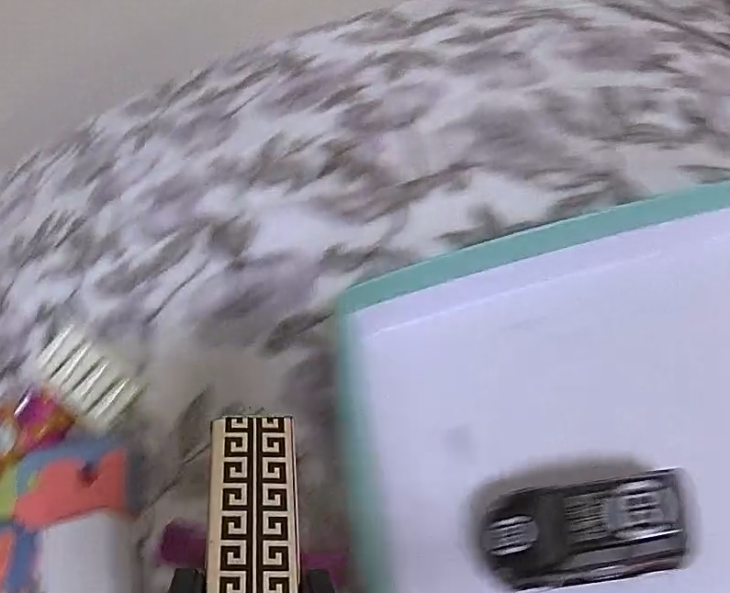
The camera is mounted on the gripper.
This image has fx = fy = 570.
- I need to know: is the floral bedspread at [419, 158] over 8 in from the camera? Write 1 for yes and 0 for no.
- 1
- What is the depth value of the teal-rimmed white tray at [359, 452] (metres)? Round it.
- 0.19 m.
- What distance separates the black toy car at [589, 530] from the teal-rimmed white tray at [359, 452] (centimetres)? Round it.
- 8 cm.
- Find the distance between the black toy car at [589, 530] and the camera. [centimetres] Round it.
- 15 cm.
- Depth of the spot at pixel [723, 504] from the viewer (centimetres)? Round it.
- 17 cm.
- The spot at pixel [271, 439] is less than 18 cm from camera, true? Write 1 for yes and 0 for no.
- 1
